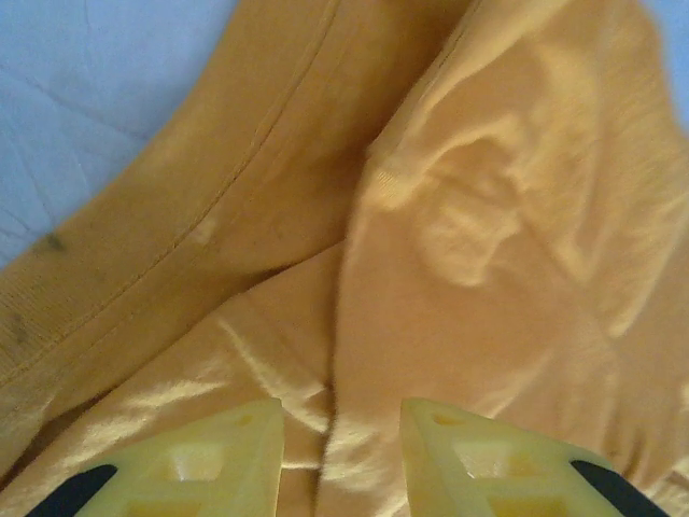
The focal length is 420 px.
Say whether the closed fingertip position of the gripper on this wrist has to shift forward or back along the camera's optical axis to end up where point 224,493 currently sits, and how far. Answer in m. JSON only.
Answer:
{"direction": "back", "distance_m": 0.036}

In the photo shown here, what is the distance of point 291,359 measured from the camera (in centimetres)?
12.0

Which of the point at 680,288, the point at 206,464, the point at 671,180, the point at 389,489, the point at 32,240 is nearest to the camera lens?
the point at 206,464

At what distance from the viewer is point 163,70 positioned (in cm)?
9.7

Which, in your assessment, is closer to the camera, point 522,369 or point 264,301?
point 264,301

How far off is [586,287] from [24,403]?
0.610 feet

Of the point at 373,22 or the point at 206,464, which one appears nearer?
the point at 206,464

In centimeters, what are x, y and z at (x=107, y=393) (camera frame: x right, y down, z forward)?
(-6.0, 3.4, 10.8)

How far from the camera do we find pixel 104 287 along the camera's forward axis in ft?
0.335

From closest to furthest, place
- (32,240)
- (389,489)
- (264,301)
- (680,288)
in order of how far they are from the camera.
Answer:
(32,240) < (264,301) < (389,489) < (680,288)

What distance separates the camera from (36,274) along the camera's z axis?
0.318 feet

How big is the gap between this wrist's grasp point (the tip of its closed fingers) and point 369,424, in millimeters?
40

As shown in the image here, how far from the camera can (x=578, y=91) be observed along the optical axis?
133 millimetres

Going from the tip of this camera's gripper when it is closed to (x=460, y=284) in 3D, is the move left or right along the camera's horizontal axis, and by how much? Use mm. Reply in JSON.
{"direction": "right", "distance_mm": 38}

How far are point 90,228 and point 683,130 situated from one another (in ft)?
0.696

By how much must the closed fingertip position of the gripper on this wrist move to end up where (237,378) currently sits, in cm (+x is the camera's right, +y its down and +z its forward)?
(-2.9, -0.2, 2.5)

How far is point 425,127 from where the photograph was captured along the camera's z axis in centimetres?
11.4

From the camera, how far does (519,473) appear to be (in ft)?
0.224

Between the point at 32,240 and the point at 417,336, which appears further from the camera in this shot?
the point at 417,336

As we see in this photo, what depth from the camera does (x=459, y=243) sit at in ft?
0.425

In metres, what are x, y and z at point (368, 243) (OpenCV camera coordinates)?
(0.009, -0.005, 0.121)

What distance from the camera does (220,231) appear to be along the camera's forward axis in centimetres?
11.0

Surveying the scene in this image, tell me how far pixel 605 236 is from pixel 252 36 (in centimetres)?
14.5

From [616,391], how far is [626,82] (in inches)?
5.35

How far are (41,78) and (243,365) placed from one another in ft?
0.271

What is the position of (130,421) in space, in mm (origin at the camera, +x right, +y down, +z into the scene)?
(-55, 43, 110)

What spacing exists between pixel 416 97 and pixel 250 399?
0.094 m
